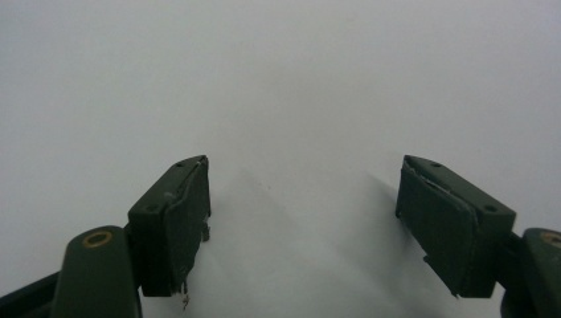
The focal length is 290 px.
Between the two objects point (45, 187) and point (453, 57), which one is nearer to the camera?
point (45, 187)

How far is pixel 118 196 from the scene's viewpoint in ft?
0.360

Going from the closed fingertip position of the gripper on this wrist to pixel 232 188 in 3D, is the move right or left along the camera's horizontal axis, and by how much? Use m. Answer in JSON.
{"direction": "left", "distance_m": 0.027}

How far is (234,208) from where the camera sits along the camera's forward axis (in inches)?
4.25

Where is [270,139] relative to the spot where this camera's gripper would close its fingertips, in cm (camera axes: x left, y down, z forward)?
(1.3, -1.5, 1.0)

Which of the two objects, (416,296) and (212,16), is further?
(212,16)

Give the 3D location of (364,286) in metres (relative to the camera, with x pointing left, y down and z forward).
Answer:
(-0.028, 0.043, 0.096)

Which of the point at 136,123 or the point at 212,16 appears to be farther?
the point at 212,16

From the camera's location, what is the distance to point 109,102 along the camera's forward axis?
0.132m

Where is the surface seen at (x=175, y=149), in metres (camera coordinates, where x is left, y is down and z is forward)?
(0.044, -0.004, 0.120)

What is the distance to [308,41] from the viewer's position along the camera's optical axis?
153 mm

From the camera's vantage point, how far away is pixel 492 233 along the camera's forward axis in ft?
0.203

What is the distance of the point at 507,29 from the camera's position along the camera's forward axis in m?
0.158

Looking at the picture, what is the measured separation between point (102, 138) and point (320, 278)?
0.106 m

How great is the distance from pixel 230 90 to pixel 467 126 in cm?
10.8

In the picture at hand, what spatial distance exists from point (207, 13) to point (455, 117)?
0.466 ft

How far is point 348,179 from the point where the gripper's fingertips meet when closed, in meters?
0.018

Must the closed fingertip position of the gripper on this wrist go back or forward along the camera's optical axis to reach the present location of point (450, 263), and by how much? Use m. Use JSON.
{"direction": "back", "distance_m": 0.043}

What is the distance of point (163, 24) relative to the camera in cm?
16.0

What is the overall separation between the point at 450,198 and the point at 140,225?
7.2 centimetres

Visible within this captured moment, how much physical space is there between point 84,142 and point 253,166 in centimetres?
7.4

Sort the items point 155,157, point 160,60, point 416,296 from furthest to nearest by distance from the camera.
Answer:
1. point 160,60
2. point 155,157
3. point 416,296

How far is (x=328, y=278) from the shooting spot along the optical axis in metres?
0.097

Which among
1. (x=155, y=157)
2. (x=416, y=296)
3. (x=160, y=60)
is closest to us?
(x=416, y=296)

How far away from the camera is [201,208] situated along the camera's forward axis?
0.085 meters

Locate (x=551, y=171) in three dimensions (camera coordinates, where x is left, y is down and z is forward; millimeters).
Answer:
(-110, 5, 116)

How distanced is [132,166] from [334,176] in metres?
0.081
